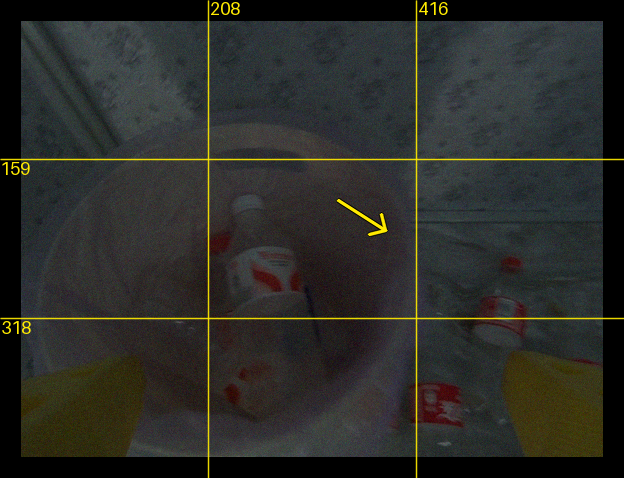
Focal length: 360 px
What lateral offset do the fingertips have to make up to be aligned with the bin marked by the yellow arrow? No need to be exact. right by 2 in
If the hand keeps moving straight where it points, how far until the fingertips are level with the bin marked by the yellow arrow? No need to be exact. 8 in
